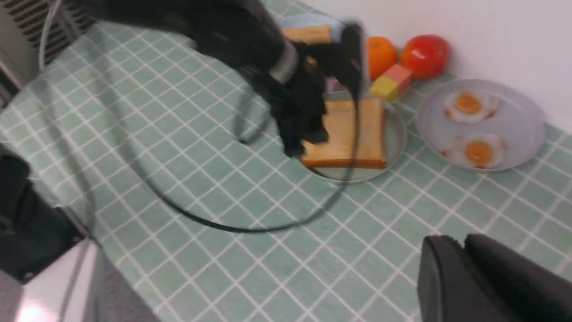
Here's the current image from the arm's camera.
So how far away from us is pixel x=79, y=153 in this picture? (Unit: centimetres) ~71.5cm
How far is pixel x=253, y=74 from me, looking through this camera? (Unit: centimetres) ~38.1cm
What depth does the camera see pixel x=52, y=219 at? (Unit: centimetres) ~56.3cm
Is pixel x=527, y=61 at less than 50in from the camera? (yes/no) yes
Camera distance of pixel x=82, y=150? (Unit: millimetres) ~719mm
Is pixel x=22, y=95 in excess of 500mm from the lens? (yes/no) yes
